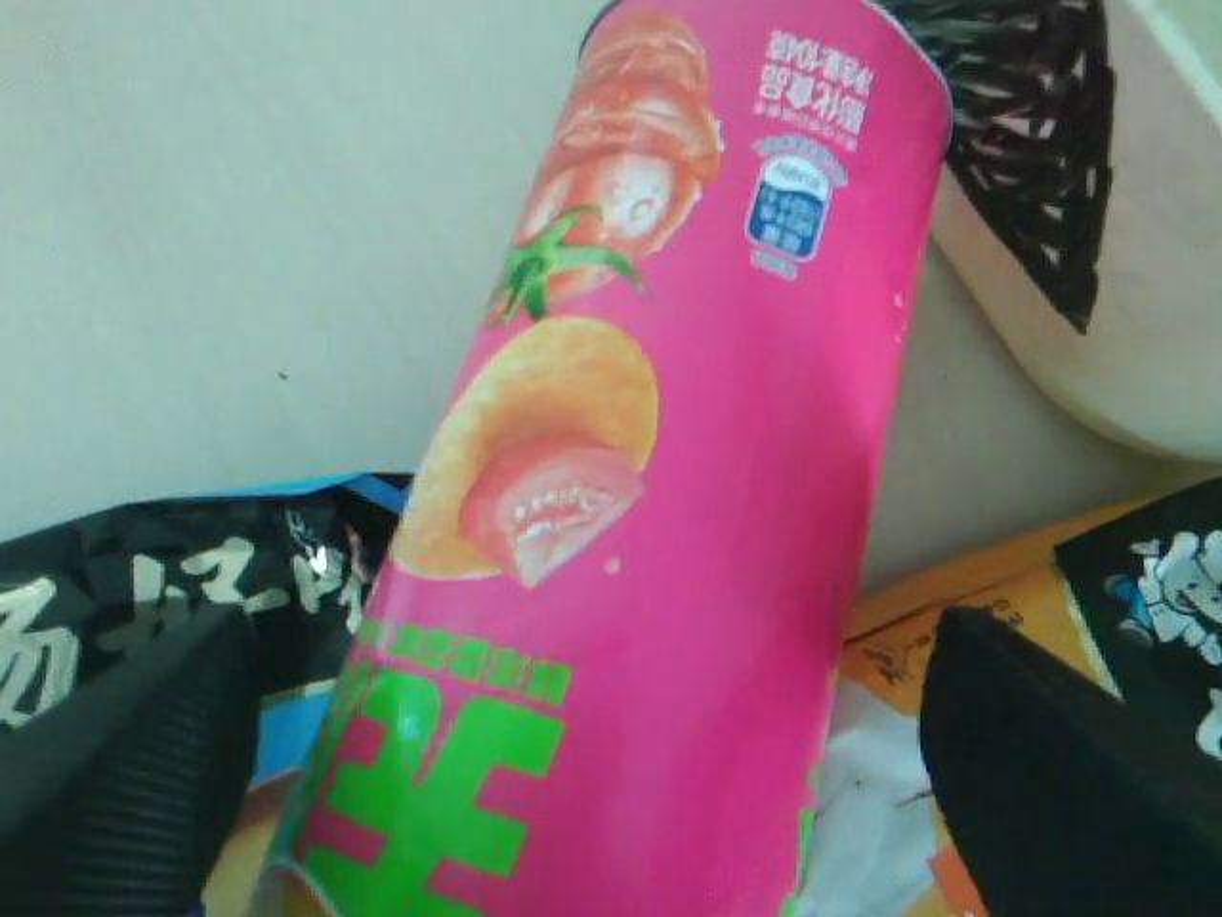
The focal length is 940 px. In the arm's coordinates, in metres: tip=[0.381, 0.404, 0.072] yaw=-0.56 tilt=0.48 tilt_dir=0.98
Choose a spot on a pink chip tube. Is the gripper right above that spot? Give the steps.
Pink chip tube: at (650, 537)
Where the gripper would land: (603, 667)
Gap right in the picture ≈ 0.005 m
Gap up in the picture ≈ 0.017 m
Picture right, in the arm's axes = (cos(yaw), sin(yaw)) = (cos(-0.56), sin(-0.56)) = (0.847, -0.531)
Picture up, in the arm's axes = (-sin(yaw), cos(yaw)) = (0.531, 0.847)
Move = gap right × picture right + gap up × picture up = 0.005 × (0.847, -0.531) + 0.017 × (0.531, 0.847) = (0.013, 0.012) m
Goal = tip + move = (0.381, 0.404) + (0.013, 0.012) = (0.394, 0.416) m
Distance to move = √(0.013² + 0.012²) = 0.018 m
Lined up (within 0.02 m)? 0.018 < 0.02, so yes
